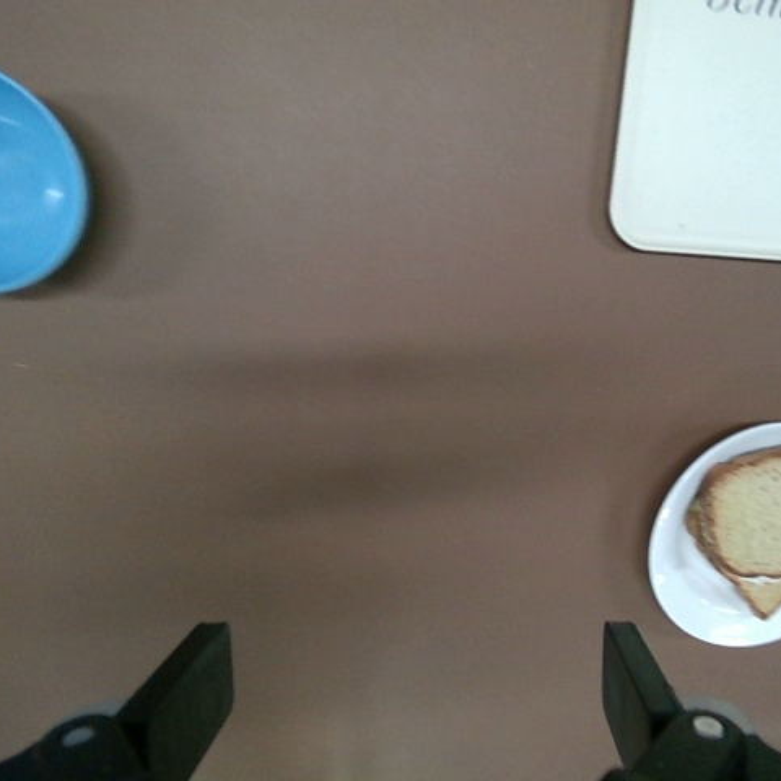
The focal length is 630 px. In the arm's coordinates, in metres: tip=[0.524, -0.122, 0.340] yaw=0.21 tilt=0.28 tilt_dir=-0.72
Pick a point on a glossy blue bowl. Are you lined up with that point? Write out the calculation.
Glossy blue bowl: pixel (10, 186)
Spot straight below the gripper: (368, 345)
Error right in the image ≈ -0.229 m
Error up in the image ≈ 0.124 m
Image right, in the arm's axes = (cos(yaw), sin(yaw)) = (cos(0.21), sin(0.21)) = (0.978, 0.208)
Image up, in the arm's axes = (-sin(yaw), cos(yaw)) = (-0.208, 0.978)
Move = error right × image right + error up × image up = -0.229 × (0.978, 0.208) + 0.124 × (-0.208, 0.978) = (-0.250, 0.074) m
New position = tip + move = (0.524, -0.122) + (-0.250, 0.074) = (0.274, -0.048) m
Length of the move = √((-0.250)² + 0.074²) = 0.261 m
Lined up (within 0.02 m)? 0.261 ≥ 0.02, so no
